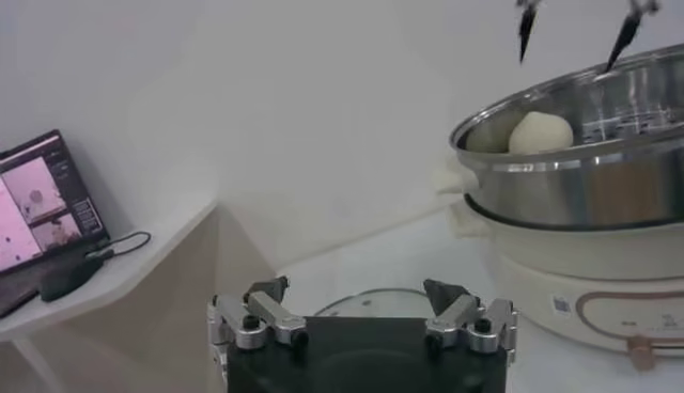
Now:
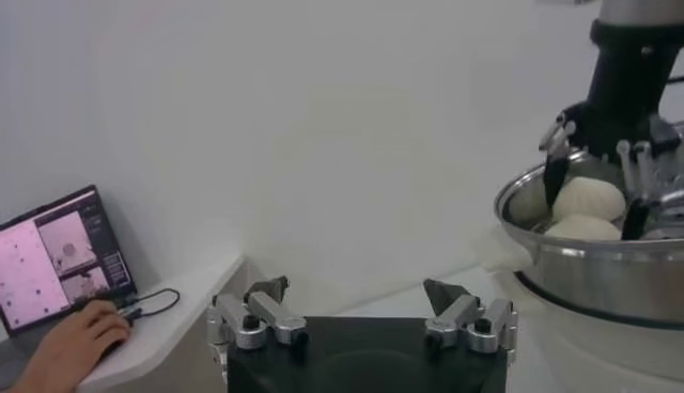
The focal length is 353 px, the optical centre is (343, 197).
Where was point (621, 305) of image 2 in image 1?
[550, 214]
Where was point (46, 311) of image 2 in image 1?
[18, 258]
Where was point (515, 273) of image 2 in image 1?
[464, 198]
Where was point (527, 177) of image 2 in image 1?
[485, 114]
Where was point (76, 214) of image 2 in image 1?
[40, 160]
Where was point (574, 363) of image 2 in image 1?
[515, 279]
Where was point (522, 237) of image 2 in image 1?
[473, 161]
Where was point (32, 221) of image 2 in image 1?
out of view
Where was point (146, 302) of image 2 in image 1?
[118, 244]
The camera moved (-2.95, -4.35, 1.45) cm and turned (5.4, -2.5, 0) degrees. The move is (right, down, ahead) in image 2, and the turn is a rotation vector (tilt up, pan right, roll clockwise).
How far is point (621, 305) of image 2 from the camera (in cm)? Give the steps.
Match in image 1: (550, 214)
Lens distortion: small
Without the rotation = (550, 214) rotated by (-5.4, 2.5, 0) degrees = (573, 249)
Disparity in y = 249 - 305 = -56 px
Pixels from centre = 249 - 197 = 52 px
Depth = (focal length × move down - pixels from centre × move ahead) / disparity = (353 × (-4.35) - 52 × 1.45) / (-56) = (-1535.55 - 75.4) / (-56) = -1610.95 / (-56) = 28.8 cm
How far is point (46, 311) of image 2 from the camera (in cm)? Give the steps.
Match in image 1: (18, 258)
Lens distortion: small
Without the rotation = (18, 258) rotated by (-5.4, 2.5, 0) degrees = (39, 290)
Disparity in y = 290 - 311 = -21 px
Pixels from centre = 290 - 197 = 93 px
Depth = (focal length × move down - pixels from centre × move ahead) / disparity = (353 × (-4.35) - 93 × 1.45) / (-21) = (-1535.55 - 134.85) / (-21) = -1670.4 / (-21) = 79.5 cm
